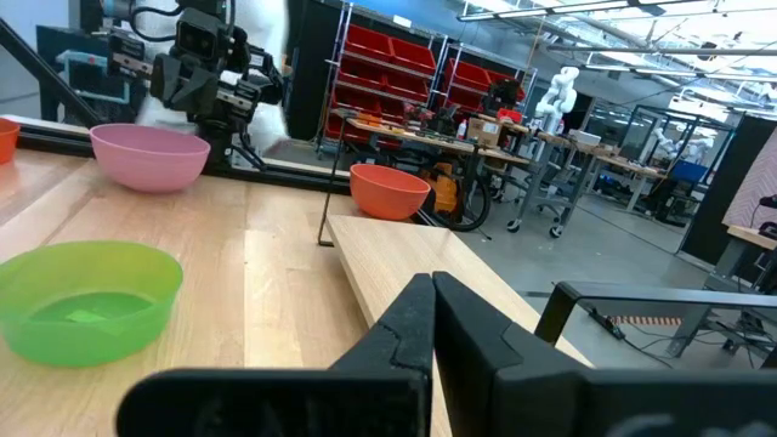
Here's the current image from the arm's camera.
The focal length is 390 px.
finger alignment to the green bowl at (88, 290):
Left 10.9 in, down 4.8 in.
